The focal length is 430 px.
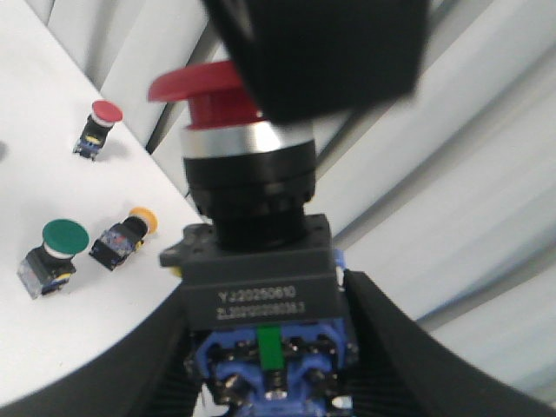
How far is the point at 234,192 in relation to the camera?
0.272ft

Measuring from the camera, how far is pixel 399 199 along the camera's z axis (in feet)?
1.603

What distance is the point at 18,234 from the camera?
441 mm

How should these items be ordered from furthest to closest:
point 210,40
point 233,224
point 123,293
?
point 210,40 → point 123,293 → point 233,224

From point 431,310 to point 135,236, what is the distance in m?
0.345

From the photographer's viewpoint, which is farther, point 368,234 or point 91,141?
point 91,141

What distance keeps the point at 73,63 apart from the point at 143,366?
0.743 m

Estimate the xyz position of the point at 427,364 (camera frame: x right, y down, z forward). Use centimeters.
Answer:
(2.5, 2.8, 7.2)

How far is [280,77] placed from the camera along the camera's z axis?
6.7 cm

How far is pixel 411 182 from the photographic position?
480 millimetres

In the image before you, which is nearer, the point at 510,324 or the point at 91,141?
the point at 510,324

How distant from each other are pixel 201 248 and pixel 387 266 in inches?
16.39

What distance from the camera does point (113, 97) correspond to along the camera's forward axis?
2.247ft

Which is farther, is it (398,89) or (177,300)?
(177,300)

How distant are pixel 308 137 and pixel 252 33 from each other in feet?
0.094

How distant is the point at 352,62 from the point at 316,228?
1.62 inches

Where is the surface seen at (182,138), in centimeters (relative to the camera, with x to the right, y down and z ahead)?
(-1.9, -1.2, 8.8)

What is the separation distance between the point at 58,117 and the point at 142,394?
0.618 meters

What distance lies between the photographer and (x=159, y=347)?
76 millimetres

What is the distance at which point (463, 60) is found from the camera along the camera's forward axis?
1.304 feet

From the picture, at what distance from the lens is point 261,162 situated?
8.1cm

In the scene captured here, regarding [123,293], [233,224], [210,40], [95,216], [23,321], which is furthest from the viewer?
[210,40]

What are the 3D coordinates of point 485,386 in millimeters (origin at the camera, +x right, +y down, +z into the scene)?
(32, 28, 65)
